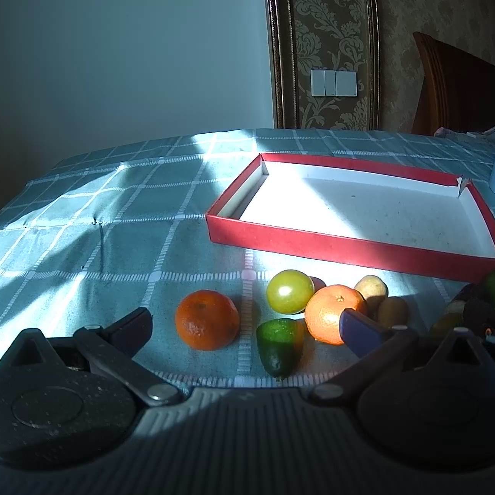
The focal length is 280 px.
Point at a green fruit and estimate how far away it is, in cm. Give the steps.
Location: (280, 337)
Edge pixels: (257, 346), (302, 350)
Size in the image = √((302 − 257)² + (350 − 346)²) = 45 px
Real size ≈ 2.9 cm
Distance = focal length × real size / size in the image = 280 × 2.9 / 45 = 18.0 cm
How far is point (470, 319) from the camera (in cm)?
12.0
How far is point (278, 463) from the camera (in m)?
0.039
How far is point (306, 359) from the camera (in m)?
0.181
